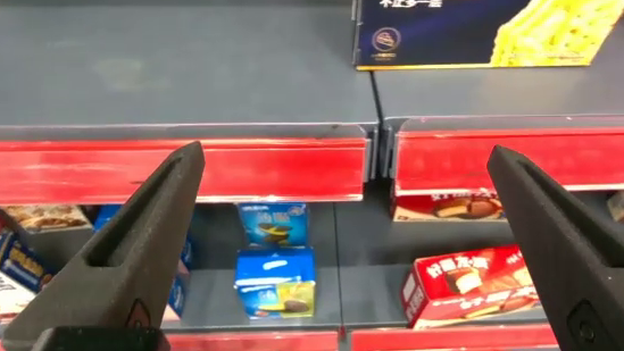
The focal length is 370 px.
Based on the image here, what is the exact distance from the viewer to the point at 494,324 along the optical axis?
1.866 feet

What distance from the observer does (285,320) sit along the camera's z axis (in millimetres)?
576

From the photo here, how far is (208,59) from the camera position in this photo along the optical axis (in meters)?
0.266

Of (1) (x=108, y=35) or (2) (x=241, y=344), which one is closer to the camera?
(1) (x=108, y=35)

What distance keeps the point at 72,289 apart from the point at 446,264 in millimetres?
501

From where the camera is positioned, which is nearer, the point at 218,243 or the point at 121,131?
the point at 121,131

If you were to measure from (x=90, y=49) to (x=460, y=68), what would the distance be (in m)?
0.269

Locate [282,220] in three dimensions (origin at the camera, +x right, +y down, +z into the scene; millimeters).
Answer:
(-46, 70, 580)

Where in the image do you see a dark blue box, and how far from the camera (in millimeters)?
(494,14), 226 millimeters

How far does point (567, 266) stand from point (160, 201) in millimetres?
98

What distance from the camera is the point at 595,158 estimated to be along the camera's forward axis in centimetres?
23.2

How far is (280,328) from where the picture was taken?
22.55 inches

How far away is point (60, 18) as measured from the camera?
29.8cm

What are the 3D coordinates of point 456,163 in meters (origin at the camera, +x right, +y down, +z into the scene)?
(0.092, -0.008, 0.235)

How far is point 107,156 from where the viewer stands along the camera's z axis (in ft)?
0.737

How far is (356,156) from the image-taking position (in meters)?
0.229

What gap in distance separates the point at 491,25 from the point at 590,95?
0.267 ft
